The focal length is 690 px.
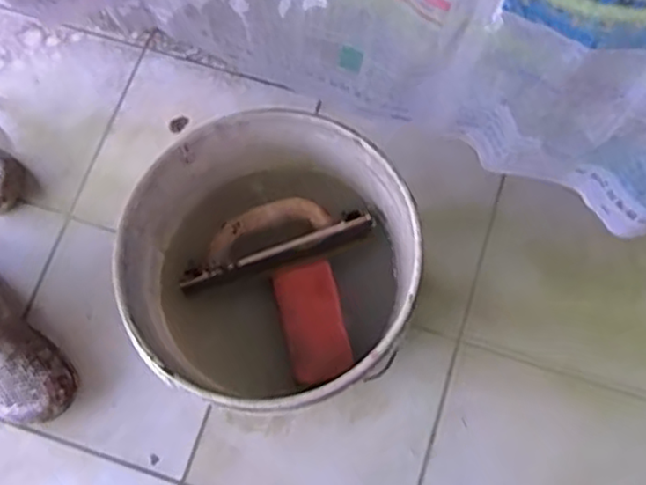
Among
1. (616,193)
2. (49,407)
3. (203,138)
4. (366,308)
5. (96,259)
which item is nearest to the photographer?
(616,193)

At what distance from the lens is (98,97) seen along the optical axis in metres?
1.119

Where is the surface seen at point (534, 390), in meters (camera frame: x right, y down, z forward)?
(0.304, 0.213, 1.003)

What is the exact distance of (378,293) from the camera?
80.8 centimetres

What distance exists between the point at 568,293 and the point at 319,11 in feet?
2.110

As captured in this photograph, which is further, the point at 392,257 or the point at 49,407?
the point at 49,407

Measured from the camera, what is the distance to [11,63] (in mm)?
1136

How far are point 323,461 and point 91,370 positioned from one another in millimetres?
367

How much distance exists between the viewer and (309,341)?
77.3cm

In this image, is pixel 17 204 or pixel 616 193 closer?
pixel 616 193

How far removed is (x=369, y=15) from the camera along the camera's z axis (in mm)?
560

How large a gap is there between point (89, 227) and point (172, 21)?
0.482 metres

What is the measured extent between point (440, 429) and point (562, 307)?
25.7 centimetres

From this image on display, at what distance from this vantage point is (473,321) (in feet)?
3.337

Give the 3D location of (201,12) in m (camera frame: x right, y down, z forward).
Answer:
(-0.112, -0.213, 0.638)

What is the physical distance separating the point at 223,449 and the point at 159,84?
58.3 cm

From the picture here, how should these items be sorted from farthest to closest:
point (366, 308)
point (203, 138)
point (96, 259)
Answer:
point (96, 259), point (366, 308), point (203, 138)

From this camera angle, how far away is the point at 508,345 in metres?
1.014

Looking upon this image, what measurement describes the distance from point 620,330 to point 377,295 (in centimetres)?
42.8

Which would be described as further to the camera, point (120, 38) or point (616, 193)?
point (120, 38)

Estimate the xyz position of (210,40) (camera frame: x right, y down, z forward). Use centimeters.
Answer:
(-11.1, -20.0, 68.1)

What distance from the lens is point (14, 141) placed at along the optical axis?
109.8 cm

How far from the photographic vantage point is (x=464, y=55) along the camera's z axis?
55.1cm
